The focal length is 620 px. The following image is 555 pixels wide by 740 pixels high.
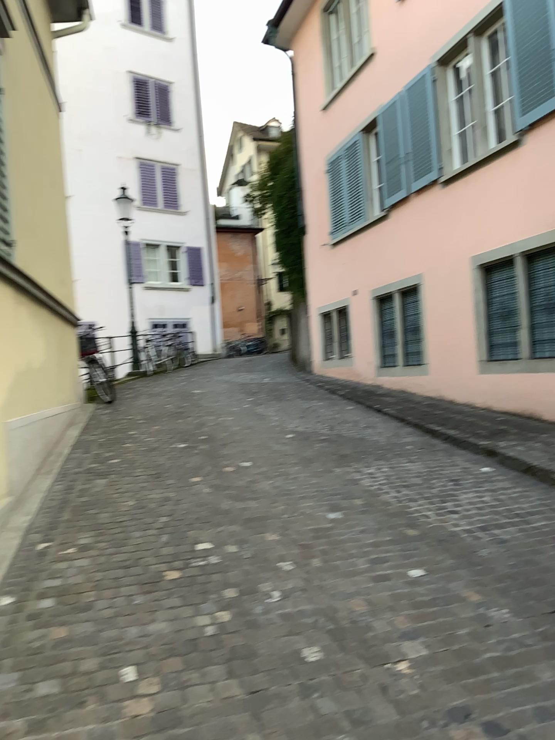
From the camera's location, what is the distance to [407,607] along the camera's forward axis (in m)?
2.87

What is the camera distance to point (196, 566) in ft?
11.0

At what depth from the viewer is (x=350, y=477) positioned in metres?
4.96

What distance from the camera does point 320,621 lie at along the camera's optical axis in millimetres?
2756

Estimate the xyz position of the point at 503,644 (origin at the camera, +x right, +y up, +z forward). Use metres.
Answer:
(0.93, -1.15, 2.57)

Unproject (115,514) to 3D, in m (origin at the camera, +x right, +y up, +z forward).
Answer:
(-1.09, -0.98, 4.13)

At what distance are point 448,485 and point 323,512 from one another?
110 cm

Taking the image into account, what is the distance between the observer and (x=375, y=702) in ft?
7.27

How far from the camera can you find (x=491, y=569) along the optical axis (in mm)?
3244

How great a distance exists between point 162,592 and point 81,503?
1.53 m

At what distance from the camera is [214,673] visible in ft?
7.84

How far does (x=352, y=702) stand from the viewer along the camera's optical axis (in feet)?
7.27

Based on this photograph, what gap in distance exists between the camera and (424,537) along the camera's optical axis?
3.67m

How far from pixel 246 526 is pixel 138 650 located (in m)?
1.42

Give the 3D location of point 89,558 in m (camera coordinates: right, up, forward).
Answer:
(-1.05, -1.06, 3.45)
